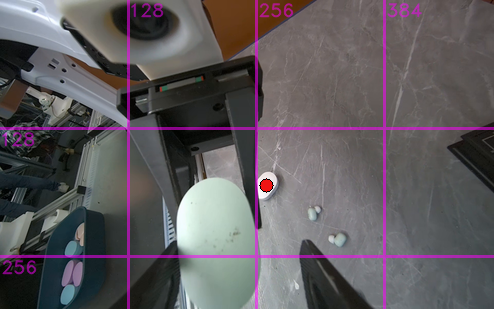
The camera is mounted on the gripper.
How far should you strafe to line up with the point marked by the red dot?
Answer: right: 2.2in
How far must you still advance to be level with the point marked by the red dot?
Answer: 9.1in
